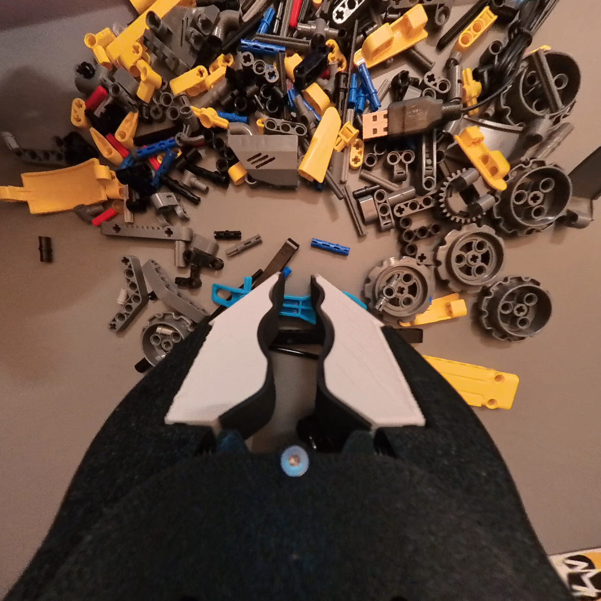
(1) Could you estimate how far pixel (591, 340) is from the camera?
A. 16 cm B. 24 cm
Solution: A.
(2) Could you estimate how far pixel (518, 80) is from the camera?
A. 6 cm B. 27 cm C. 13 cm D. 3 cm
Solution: C.
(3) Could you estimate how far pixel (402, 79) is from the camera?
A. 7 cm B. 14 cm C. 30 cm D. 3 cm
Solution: B.
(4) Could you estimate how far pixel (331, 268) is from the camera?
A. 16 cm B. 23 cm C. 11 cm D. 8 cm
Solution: A.
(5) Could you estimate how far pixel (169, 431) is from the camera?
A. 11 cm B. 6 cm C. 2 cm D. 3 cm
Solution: B.
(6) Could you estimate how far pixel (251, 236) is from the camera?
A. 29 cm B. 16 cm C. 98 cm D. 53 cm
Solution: B.
